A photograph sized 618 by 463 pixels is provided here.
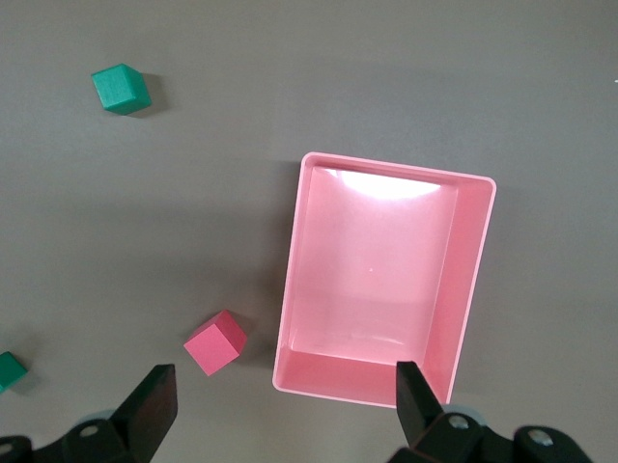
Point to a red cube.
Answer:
(215, 342)

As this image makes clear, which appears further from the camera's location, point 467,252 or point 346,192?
point 346,192

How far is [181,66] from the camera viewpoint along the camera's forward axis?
1.768 feet

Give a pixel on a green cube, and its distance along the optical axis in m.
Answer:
(120, 87), 0.499 m

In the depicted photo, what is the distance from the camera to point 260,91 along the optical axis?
1.770 feet

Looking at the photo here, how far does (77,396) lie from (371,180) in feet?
1.995

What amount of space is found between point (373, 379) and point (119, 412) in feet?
1.604

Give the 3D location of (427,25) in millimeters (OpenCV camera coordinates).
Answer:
(162, -289, 516)

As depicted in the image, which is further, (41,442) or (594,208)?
(41,442)

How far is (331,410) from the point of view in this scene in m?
0.613

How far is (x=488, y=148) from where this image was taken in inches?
21.17

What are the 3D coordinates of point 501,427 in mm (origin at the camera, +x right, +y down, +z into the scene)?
(311, 319, 604)

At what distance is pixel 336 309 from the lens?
0.584 metres

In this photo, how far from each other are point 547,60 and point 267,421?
0.695 m

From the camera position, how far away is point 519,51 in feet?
1.693

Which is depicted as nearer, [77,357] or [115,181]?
[115,181]

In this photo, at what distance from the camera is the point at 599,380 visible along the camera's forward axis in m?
0.584

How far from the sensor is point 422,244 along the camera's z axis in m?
0.562

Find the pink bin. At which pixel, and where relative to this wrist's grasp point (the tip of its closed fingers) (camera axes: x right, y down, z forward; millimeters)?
(464, 280), offset (214, 3, 329)

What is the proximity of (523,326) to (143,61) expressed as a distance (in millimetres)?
700
